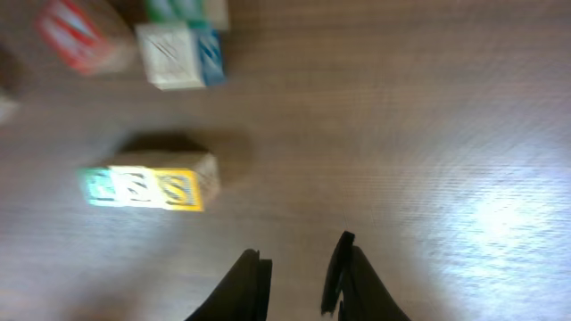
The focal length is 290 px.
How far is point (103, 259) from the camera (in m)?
0.291
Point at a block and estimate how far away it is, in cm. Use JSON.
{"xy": [179, 48], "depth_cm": 16.3}
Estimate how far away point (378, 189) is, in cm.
20.1
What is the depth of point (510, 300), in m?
0.211
